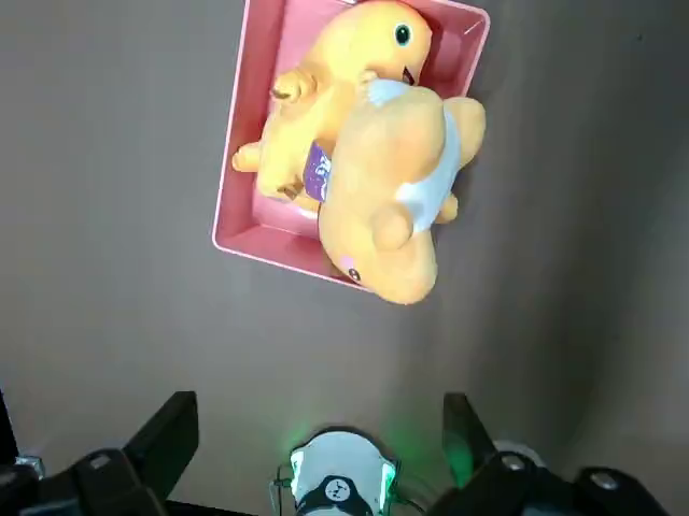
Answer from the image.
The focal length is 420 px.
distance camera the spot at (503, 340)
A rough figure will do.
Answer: Roughly 0.63 metres.
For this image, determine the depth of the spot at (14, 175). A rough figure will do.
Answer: Approximately 0.62 metres.
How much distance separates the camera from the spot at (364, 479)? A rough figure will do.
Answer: It's about 0.67 metres away.
